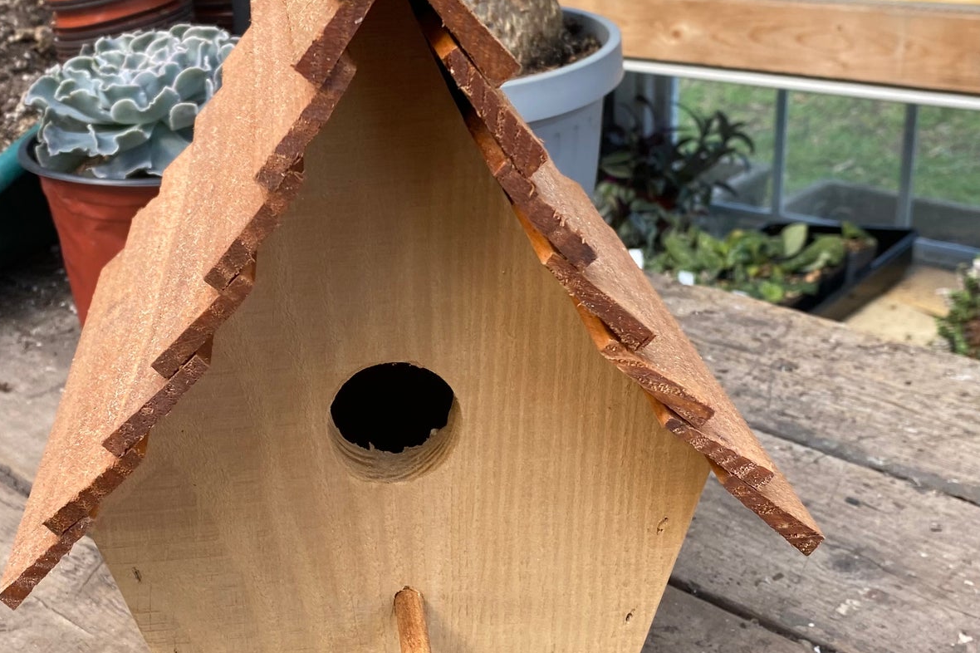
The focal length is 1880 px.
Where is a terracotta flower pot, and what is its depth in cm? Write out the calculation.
Pixel: (89, 220)
Opposite edges: (31, 137), (83, 324)
Size in pixels = √((83 − 31)² + (324 − 137)²) = 194 px
Actual size ≈ 8.5 cm
Distance from the camera = focal length × actual size / size in pixels = 1880 × 8.5 / 194 = 82.4 cm
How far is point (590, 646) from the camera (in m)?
0.590
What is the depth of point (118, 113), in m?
0.812
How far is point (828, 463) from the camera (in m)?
0.742
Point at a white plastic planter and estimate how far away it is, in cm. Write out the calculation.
Pixel: (573, 101)
Opposite edges: (556, 166), (594, 16)
Size in pixels = √((594 − 556)² + (166 − 16)²) = 155 px
Actual size ≈ 6.9 cm
Distance from the camera = focal length × actual size / size in pixels = 1880 × 6.9 / 155 = 83.7 cm
